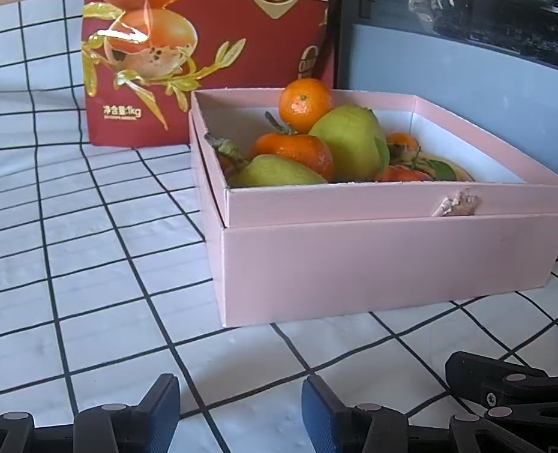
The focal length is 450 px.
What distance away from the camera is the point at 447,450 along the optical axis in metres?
0.08

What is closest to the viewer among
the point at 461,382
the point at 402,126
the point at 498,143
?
the point at 461,382

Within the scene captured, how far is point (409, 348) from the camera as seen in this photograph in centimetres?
19.0

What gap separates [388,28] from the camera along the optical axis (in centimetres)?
41.1

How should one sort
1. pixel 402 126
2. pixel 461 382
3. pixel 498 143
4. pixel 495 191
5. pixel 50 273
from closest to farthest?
pixel 461 382
pixel 495 191
pixel 50 273
pixel 498 143
pixel 402 126

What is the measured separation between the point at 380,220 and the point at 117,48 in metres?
0.30

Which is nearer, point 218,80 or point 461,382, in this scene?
point 461,382

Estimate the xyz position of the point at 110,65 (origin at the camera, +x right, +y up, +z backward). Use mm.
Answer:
(-150, 152, -375)

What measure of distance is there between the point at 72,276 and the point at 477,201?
20.9cm

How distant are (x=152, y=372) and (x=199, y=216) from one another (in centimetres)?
13.7

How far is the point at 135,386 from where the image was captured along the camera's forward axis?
16.2cm

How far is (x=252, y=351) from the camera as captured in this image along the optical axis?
0.18 m

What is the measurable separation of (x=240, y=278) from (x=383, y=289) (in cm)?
6.9

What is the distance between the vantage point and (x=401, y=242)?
195mm

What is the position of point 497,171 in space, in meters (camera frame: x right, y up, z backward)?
(0.146, 0.040, -0.275)

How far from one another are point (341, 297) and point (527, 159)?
15.2 centimetres

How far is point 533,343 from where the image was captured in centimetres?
19.4

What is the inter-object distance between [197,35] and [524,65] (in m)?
0.27

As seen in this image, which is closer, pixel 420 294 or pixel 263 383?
pixel 263 383

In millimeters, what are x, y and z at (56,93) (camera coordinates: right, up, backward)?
(-224, 143, -410)

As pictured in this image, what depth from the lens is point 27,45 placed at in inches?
15.18

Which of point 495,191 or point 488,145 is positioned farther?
point 488,145

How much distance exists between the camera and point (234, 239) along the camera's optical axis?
0.575ft
